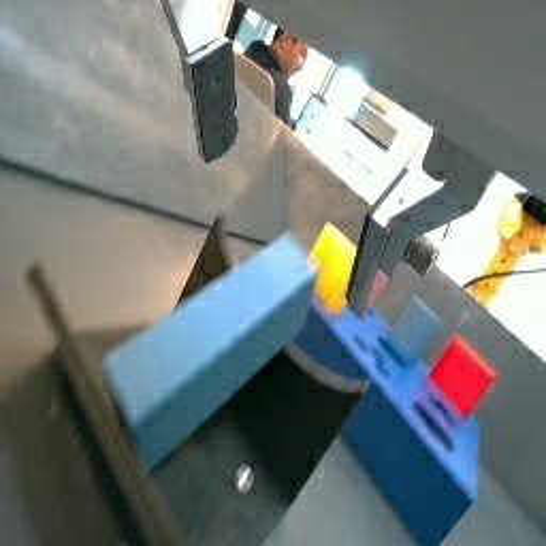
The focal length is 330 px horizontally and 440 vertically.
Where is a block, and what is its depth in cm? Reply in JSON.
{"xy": [169, 378], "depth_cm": 12.3}
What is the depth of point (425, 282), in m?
0.560
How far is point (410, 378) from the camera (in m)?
0.356
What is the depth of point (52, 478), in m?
0.126
